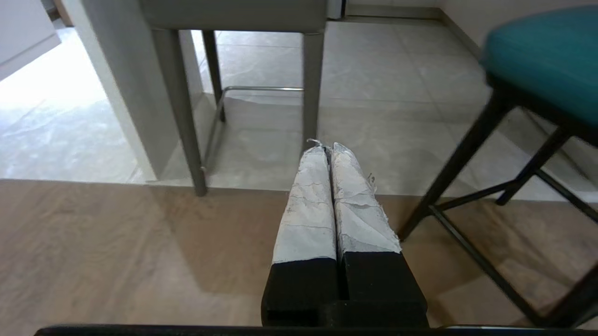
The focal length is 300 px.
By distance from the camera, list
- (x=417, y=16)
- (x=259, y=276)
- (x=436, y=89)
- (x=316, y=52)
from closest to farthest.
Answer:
1. (x=316, y=52)
2. (x=259, y=276)
3. (x=436, y=89)
4. (x=417, y=16)

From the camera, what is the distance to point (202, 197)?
1.00 metres

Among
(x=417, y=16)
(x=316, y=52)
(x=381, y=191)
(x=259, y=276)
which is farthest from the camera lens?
(x=417, y=16)

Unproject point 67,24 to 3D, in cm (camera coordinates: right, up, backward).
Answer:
(-157.3, 100.2, -202.1)

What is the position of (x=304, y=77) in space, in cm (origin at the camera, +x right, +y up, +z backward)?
(0.9, 22.3, -70.9)

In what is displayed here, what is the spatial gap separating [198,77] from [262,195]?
2.459ft

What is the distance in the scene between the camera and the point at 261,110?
4.510 ft

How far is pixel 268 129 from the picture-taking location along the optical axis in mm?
1273

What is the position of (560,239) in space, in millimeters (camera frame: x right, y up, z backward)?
(786, -201, -920)

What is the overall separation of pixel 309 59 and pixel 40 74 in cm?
162.3

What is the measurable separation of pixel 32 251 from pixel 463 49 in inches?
90.83

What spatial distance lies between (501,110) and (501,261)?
21.25 inches

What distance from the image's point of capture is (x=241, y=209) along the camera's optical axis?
0.97 metres

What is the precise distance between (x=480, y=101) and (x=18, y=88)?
87.81 inches

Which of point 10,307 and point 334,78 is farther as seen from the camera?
point 334,78

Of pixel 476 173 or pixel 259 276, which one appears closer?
pixel 259 276

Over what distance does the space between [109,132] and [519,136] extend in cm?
169.4

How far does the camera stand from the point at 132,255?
33.25 inches

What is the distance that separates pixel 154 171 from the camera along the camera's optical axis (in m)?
1.01

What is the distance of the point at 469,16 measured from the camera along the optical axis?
5.967 ft

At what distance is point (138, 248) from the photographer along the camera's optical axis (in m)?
0.86

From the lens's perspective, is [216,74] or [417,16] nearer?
[216,74]

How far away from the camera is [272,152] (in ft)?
3.84
